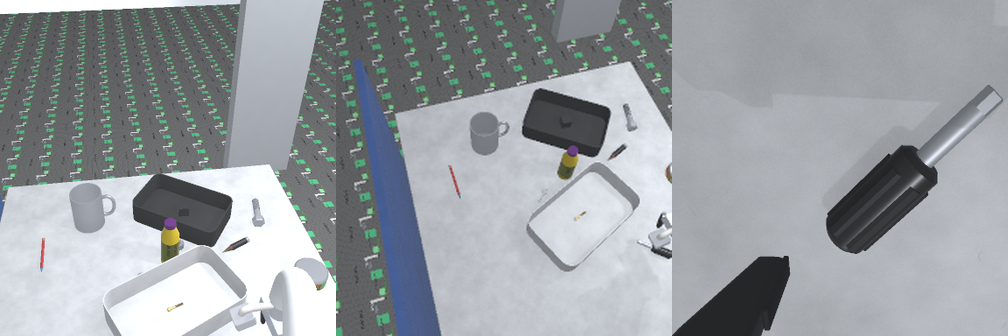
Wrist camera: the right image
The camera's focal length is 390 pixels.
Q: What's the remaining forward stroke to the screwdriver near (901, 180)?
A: About 5.6 cm.
